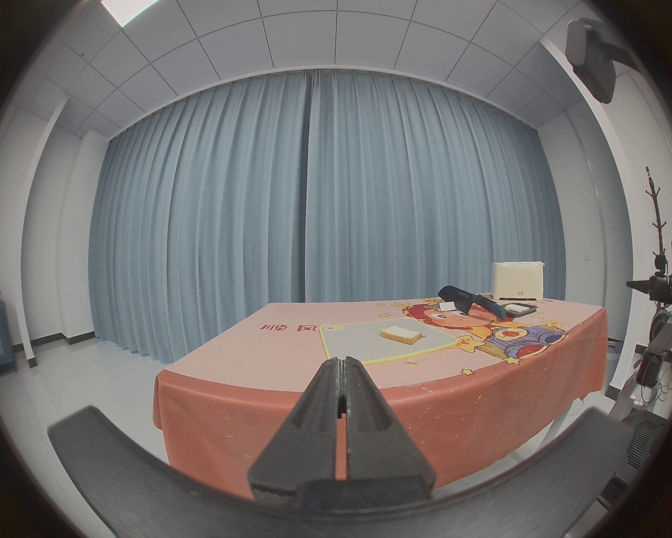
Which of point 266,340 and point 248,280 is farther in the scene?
point 248,280

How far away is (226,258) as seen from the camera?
126.2 centimetres

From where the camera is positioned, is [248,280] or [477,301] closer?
[477,301]

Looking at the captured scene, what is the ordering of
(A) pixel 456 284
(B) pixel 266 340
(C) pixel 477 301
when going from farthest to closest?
1. (A) pixel 456 284
2. (C) pixel 477 301
3. (B) pixel 266 340

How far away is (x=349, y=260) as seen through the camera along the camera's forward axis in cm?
128.4

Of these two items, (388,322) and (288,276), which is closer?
(388,322)

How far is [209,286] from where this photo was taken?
4.103ft

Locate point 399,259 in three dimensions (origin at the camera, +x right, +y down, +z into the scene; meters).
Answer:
(0.452, -0.066, 1.268)

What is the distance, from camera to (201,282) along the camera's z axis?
124.2cm

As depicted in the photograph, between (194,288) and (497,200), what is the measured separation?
2774mm

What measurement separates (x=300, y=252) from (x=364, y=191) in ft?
2.081

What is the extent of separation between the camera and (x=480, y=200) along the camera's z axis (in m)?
1.294

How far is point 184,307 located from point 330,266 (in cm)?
127.2

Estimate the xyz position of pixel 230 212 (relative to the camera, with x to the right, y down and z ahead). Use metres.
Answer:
(-0.812, -0.432, 1.255)

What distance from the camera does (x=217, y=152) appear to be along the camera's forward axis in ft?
4.019

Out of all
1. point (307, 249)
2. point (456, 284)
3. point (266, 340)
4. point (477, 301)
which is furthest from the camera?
point (456, 284)

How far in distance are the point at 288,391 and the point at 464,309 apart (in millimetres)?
542

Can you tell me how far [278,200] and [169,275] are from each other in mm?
1153

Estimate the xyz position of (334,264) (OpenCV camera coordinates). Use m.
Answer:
(-0.010, -0.030, 1.250)

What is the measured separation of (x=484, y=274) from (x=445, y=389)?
1618 mm

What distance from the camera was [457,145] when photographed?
1278 millimetres

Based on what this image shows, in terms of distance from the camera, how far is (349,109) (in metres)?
1.255

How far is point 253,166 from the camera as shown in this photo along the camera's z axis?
4.051 ft
